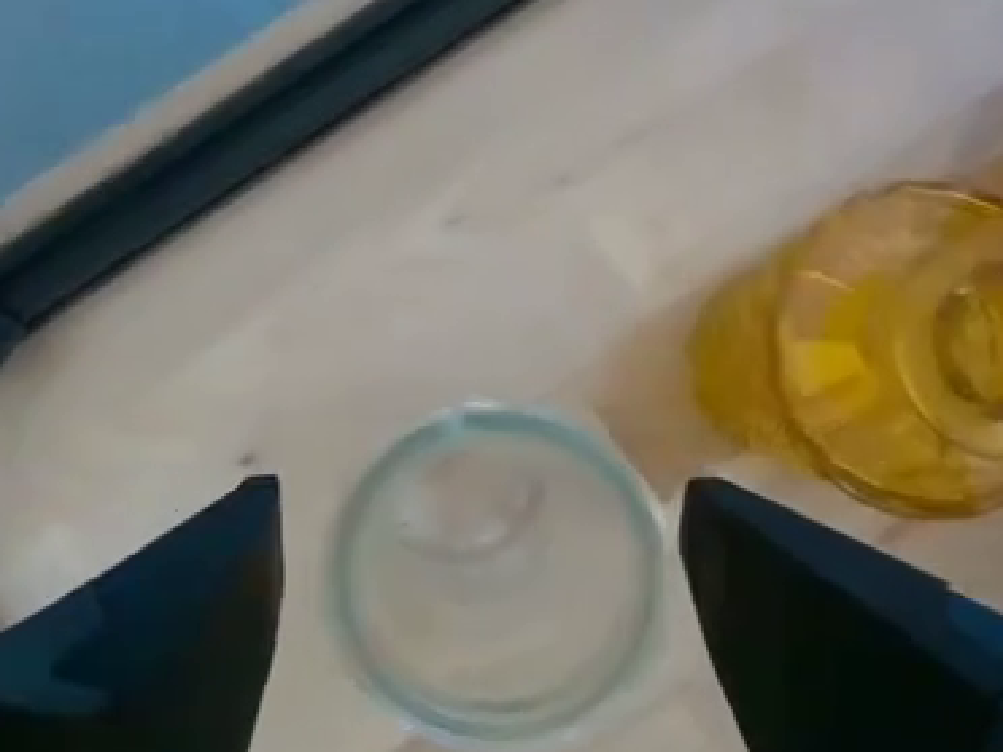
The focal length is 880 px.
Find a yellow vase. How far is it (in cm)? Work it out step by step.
Pixel: (918, 351)
Edges: (852, 492), (987, 198)
Size in the image = sqrt((987 - 852)^2 + (492 - 198)^2) = 324 px
Physical size ≈ 6.4 cm
Distance from the camera = focal length * physical size / size in the image = 880 * 6.4 / 324 = 17.4 cm
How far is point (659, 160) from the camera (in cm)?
26.0
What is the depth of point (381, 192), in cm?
26.0
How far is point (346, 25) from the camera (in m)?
0.252
